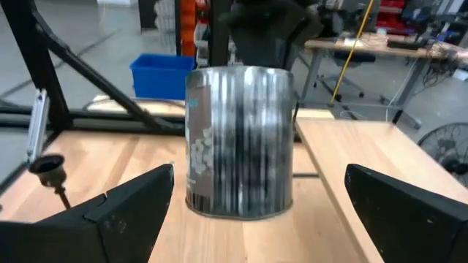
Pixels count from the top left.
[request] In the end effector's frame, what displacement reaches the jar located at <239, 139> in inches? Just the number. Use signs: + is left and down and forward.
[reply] +0.3, -0.3, +1.0
